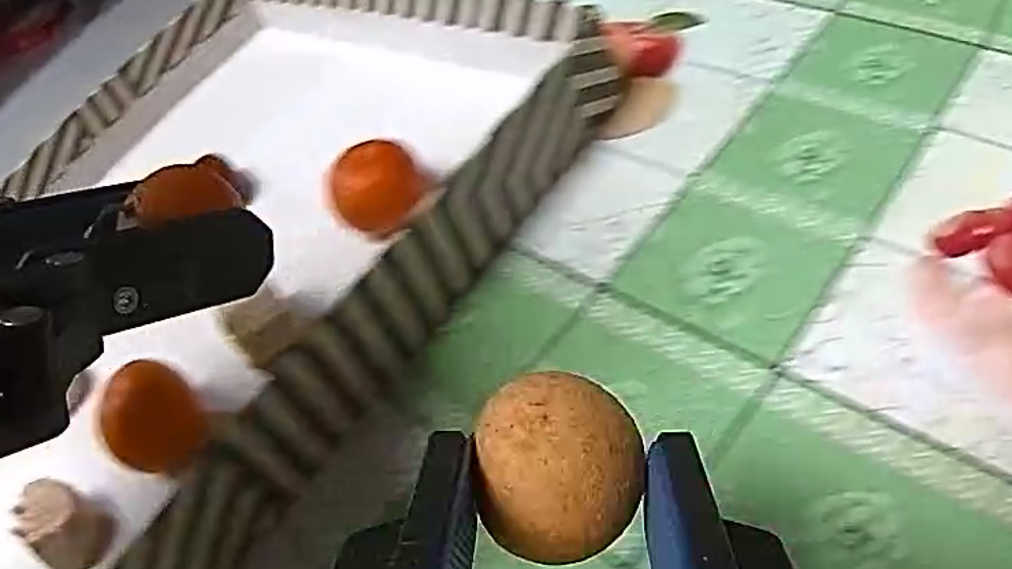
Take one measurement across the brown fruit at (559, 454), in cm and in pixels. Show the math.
Real span ≈ 2.7 cm
Endpoints: (559, 372), (559, 562)
Span in pixels = 562 - 372 = 190 px
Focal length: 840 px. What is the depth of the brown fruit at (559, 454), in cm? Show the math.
Distance = focal length · real span / span in pixels = 840 · 2.7 / 190 = 11.9 cm
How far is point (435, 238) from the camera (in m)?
0.236
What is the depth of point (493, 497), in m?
0.113
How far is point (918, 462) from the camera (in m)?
0.171
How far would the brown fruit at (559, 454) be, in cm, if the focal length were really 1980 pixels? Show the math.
Distance = focal length · real span / span in pixels = 1980 · 2.7 / 190 = 28.1 cm
